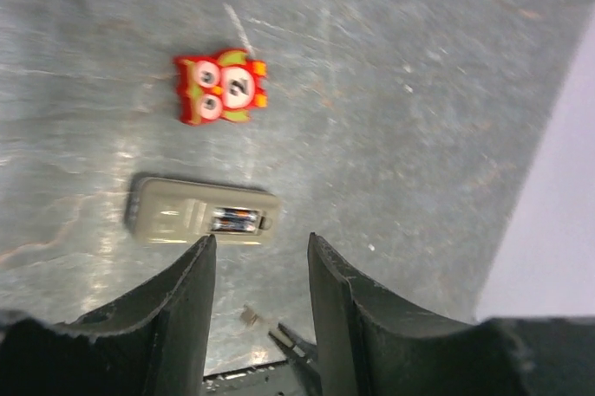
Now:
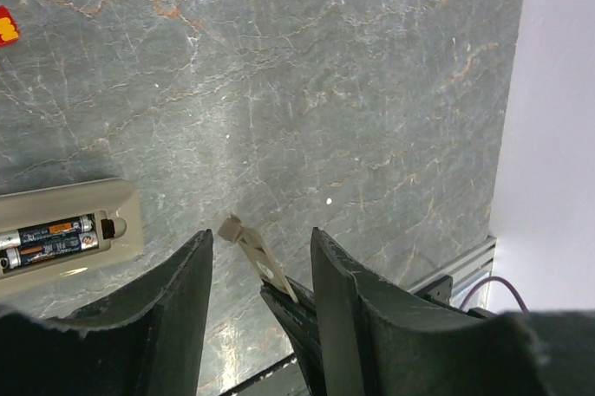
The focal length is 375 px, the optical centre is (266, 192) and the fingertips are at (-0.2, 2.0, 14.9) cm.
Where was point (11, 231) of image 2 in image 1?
[221, 208]
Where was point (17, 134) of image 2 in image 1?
[234, 153]
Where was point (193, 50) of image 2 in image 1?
[331, 127]
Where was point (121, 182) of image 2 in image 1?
[275, 197]
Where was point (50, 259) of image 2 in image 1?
[231, 231]
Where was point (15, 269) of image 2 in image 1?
[215, 230]
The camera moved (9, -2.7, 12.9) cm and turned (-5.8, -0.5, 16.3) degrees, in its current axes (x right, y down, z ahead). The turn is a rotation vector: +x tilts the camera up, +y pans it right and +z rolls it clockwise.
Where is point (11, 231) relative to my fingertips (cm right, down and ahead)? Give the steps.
In image 1: (221, 208)
Lens distortion: small
Corrected for the turn = (221, 208) rotated by (5.8, 0.5, -16.3) degrees = (225, 182)
Disparity in x = 225 - 11 = 214 px
Pixels from centre = 225 - 266 = -41 px
Depth = (focal length · move right - pixels from centre · move ahead) / disparity = (375 · 9 - (-41) · 12.9) / 214 = (3375 - (-528.9)) / 214 = 3903.9 / 214 = 18.2 cm
Right of the camera ≈ -12.5 cm
Down from the camera ≈ 1.9 cm
From the fingertips = (right, down, depth) - fingertips = (-12.5, 1.9, 18.2) - (-0.2, 2.0, 14.9) = (-12.3, -0.1, 3.3) cm
If I closed now, would that point be between the fingertips? no
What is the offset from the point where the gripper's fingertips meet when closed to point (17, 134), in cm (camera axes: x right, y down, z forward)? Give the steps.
In image 1: (234, 153)
Lens distortion: small
Corrected for the turn = (234, 153) rotated by (5.8, 0.5, -16.3) degrees = (222, 125)
Disparity in x = 222 - 17 = 205 px
Pixels from centre = 222 - 266 = -44 px
Depth = (focal length · move right - pixels from centre · move ahead) / disparity = (375 · 9 - (-44) · 12.9) / 205 = (3375 - (-567.6)) / 205 = 3942.6 / 205 = 19.2 cm
Right of the camera ≈ -12.9 cm
Down from the camera ≈ -3.0 cm
From the fingertips = (right, down, depth) - fingertips = (-12.9, -3.0, 19.2) - (-0.2, 2.0, 14.9) = (-12.7, -5.0, 4.3) cm
If I closed now, would that point be between the fingertips? no
